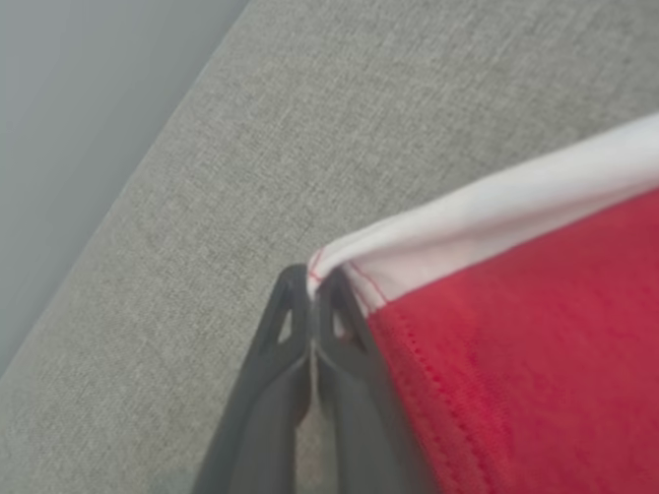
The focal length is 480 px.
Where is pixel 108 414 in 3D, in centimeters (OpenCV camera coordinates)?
(-6.6, 5.1, 14.3)

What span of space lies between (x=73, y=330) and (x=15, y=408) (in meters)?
0.037

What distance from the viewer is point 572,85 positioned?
108mm

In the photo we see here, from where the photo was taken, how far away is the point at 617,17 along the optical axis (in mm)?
108

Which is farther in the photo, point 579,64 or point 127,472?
point 127,472

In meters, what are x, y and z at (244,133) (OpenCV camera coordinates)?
(-0.026, -0.035, 0.147)

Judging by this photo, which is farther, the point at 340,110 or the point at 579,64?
the point at 340,110

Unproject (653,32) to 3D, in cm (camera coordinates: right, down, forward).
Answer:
(7.1, -4.7, 10.4)

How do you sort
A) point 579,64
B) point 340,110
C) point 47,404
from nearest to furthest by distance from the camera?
point 579,64 → point 340,110 → point 47,404

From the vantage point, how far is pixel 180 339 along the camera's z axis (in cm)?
13.8

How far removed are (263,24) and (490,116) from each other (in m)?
0.083

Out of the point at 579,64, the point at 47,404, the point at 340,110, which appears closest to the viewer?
the point at 579,64

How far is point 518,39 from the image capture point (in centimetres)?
11.6

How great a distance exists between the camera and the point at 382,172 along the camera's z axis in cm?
12.3

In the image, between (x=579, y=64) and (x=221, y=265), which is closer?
(x=579, y=64)

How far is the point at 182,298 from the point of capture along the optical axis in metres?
0.142

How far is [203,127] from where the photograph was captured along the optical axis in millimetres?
156

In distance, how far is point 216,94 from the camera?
0.157m

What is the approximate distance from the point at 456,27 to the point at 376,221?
0.179 ft

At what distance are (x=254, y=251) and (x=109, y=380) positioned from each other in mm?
63

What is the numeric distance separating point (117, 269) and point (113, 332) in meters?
0.021

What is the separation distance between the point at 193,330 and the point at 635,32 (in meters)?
0.132

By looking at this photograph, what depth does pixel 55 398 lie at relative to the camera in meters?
0.156
